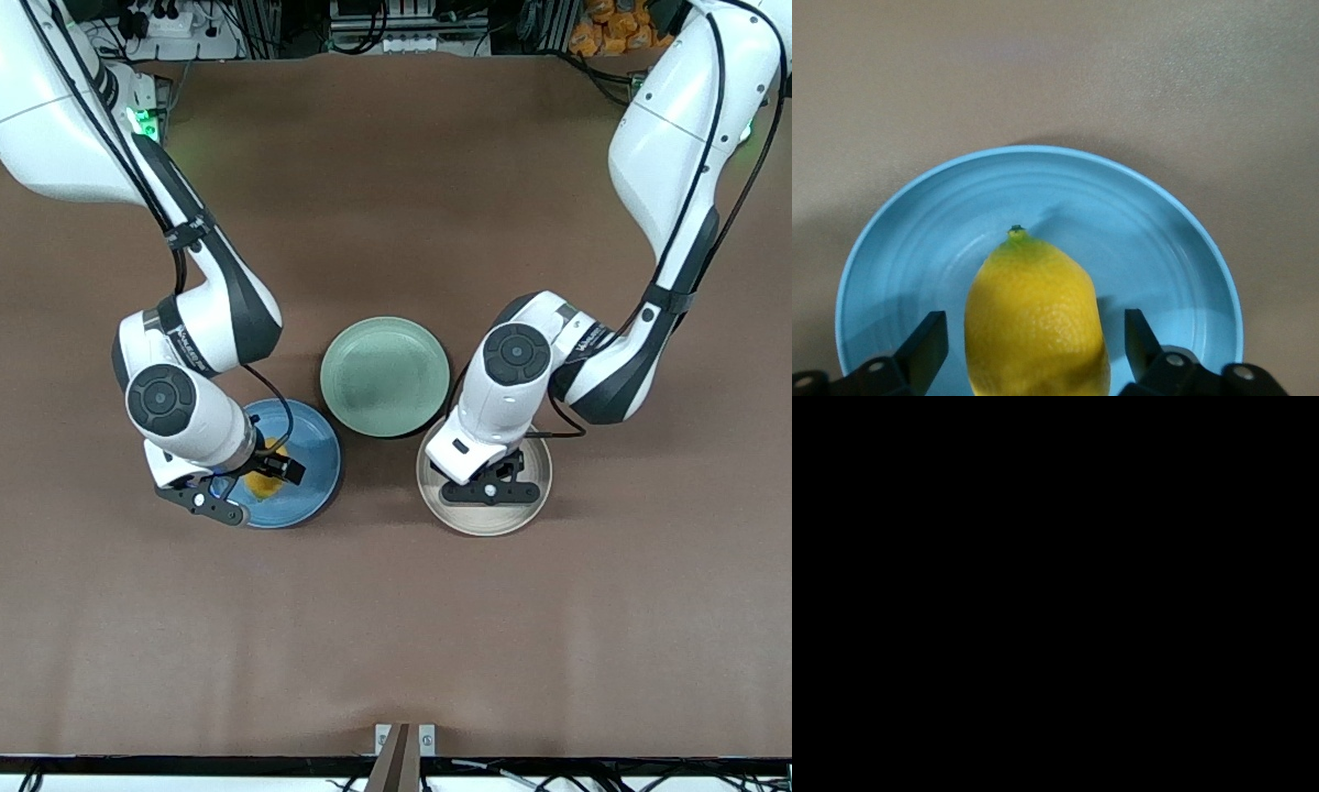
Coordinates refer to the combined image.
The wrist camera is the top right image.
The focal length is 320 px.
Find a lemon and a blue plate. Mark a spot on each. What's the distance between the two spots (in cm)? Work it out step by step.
Lemon: pixel (1036, 318), depth ≈ 11.7 cm
Blue plate: pixel (1137, 222), depth ≈ 15.5 cm
Offset across the image ≈ 5.7 cm
Depth offset = 15.5 − 11.7 = 3.8 cm
Total distance = √(offset across the image² + depth offset²) = √(5.7² + 3.8²) = 6.9 cm
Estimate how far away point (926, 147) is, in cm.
16.8
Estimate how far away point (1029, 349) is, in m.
0.11
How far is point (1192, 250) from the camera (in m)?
0.15
